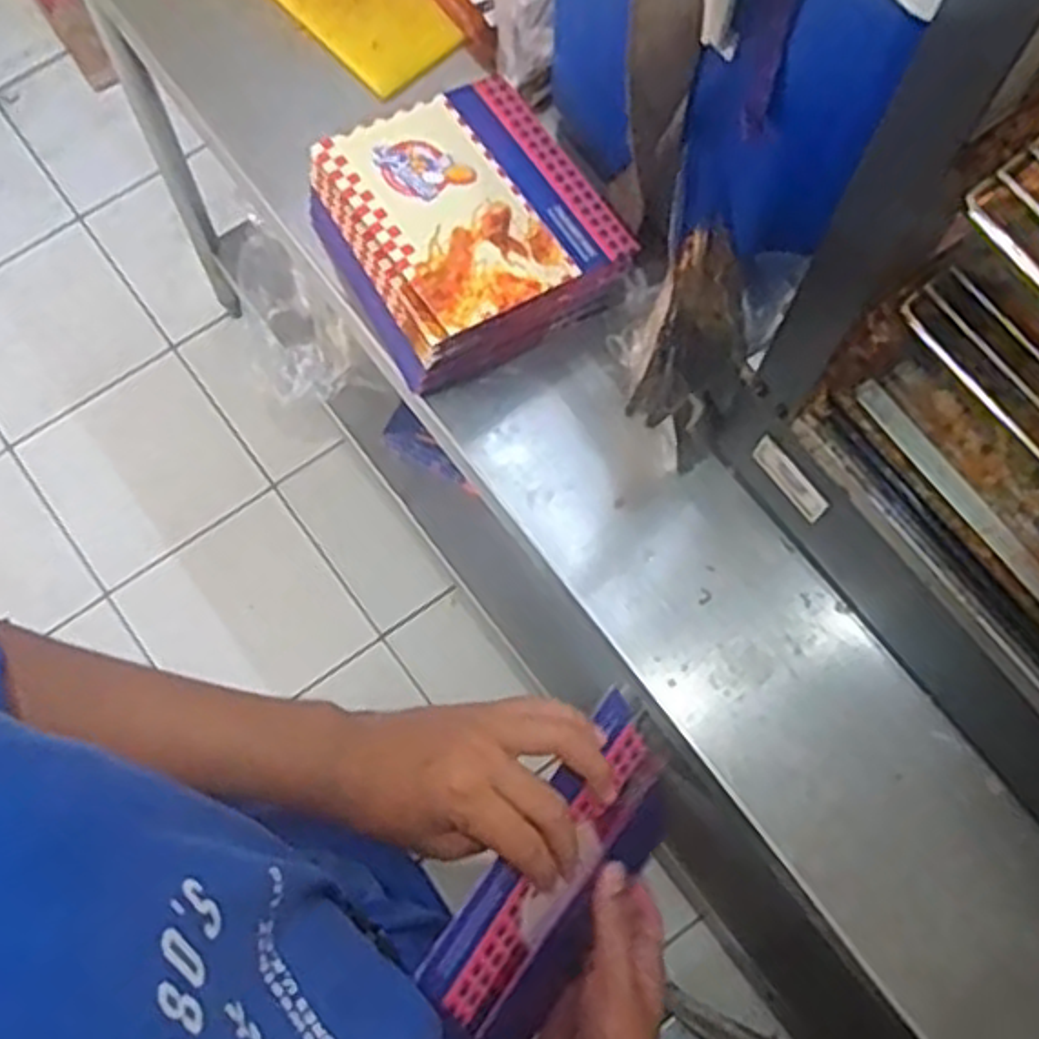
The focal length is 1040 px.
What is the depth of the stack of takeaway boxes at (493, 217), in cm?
74.0
